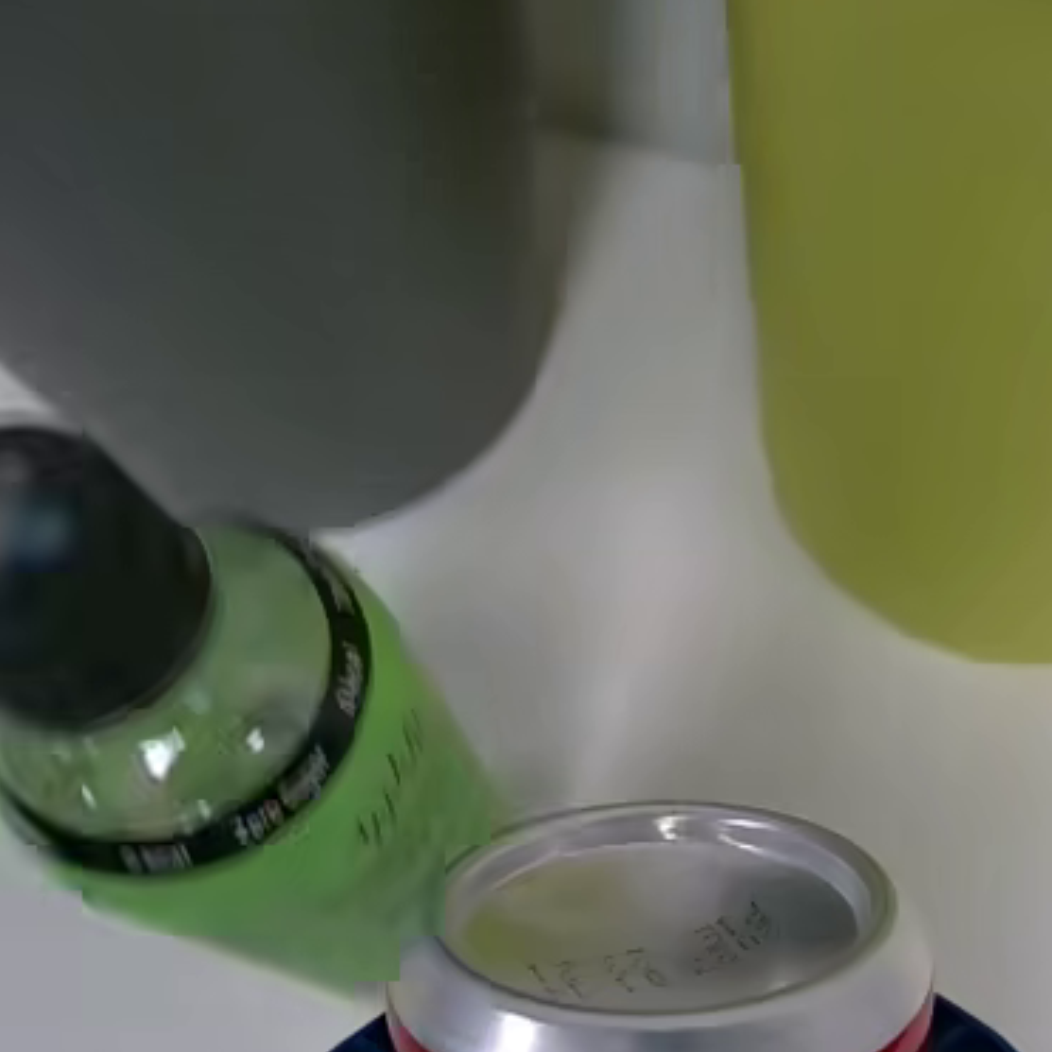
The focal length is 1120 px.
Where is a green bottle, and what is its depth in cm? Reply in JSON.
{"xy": [248, 741], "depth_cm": 14.8}
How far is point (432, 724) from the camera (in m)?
0.185
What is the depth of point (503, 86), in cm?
26.7
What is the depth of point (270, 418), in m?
0.293
